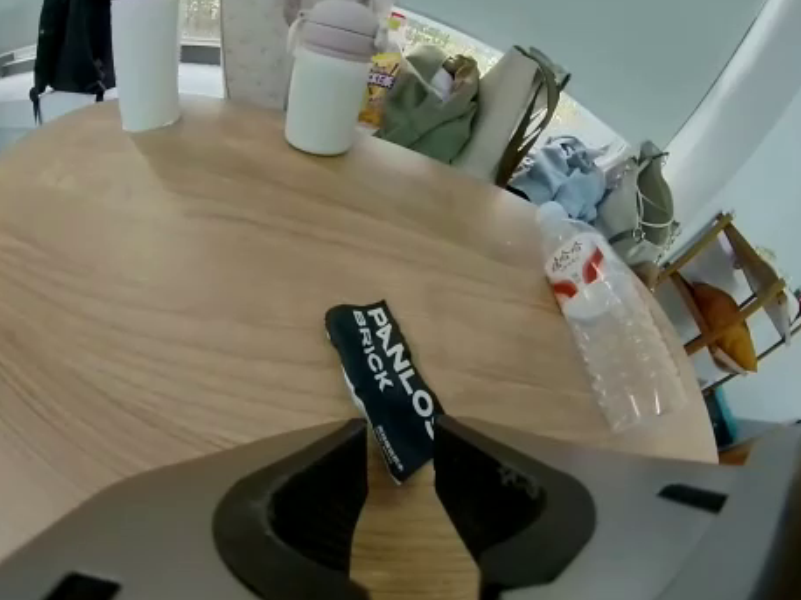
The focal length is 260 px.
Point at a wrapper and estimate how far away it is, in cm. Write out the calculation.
Position in the image: (385, 383)
Endpoints: (349, 305), (426, 462)
Span in the image = √((426 - 349)² + (462 - 305)²) = 175 px
Physical span ≈ 8.8 cm
Depth = focal length · physical span / span in the image = 260 · 8.8 / 175 = 13.1 cm
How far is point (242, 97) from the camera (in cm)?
30.6
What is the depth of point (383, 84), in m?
0.395
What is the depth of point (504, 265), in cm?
22.7
